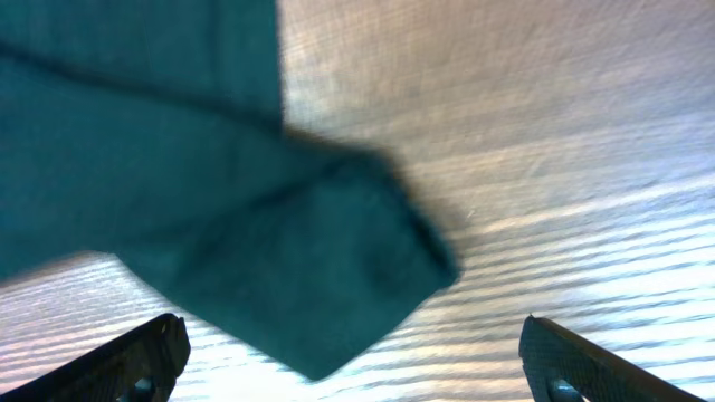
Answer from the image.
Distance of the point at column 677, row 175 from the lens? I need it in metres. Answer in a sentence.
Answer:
Measured from the camera, the point at column 677, row 175 is 0.124 metres away.
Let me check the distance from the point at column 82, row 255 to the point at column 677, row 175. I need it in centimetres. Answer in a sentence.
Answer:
The straight-line distance between the point at column 82, row 255 and the point at column 677, row 175 is 26.9 centimetres.
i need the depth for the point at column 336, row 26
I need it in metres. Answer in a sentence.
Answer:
The point at column 336, row 26 sits 0.144 metres from the camera.
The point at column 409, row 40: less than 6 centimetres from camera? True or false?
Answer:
False
